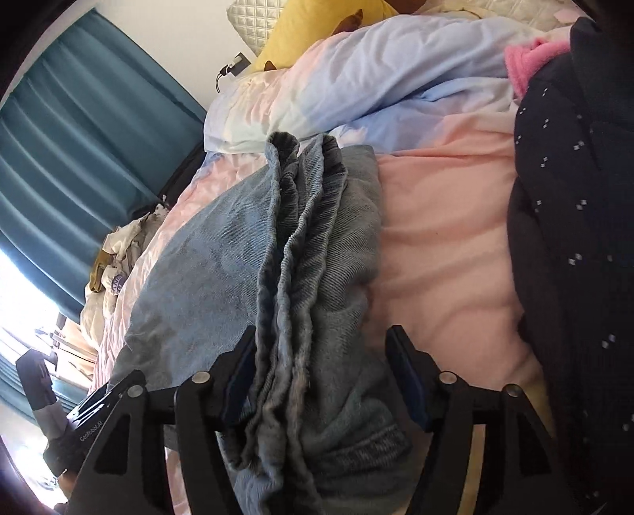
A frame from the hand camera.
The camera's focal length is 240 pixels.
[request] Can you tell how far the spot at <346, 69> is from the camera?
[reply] Depth: 20.4 cm.
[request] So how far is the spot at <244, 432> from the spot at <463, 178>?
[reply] It's about 20.0 cm.
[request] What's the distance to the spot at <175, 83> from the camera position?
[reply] Maybe 108.8 cm.
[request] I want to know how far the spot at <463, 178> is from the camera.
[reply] It's roughly 15.0 cm from the lens.
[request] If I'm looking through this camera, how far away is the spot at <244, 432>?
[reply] It's 6.9 cm away.
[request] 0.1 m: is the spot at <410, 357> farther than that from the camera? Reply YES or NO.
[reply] NO.
